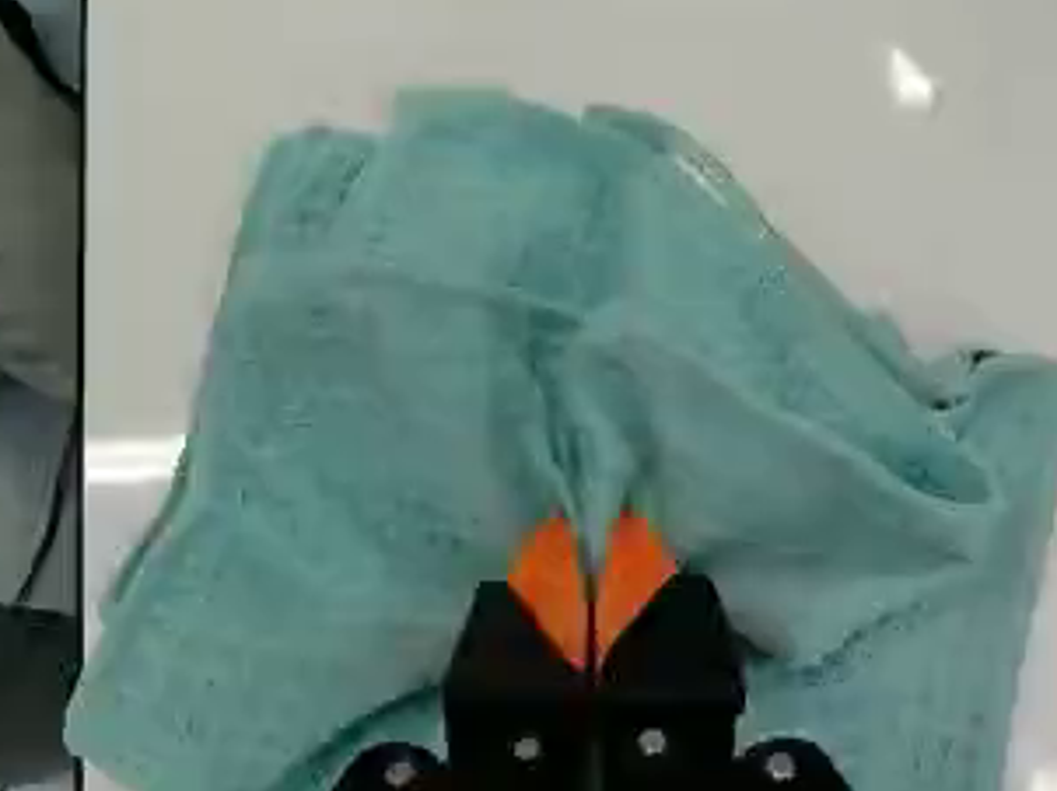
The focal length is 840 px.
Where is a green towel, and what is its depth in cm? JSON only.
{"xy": [505, 309], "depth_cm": 17.5}
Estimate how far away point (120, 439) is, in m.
0.214
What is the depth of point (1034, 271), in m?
0.227
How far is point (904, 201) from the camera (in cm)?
23.1
